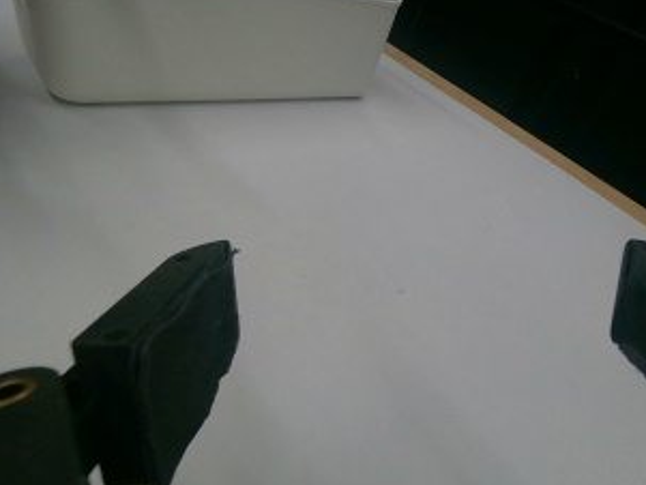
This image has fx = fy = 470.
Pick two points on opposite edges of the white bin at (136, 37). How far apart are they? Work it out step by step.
Real span ~ 26.2 cm
Edges: (24, 39), (385, 39)
Span in pixels = 385 - 24 = 361 px
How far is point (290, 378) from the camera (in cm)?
19.6
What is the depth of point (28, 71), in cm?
31.4
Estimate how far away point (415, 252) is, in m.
0.29
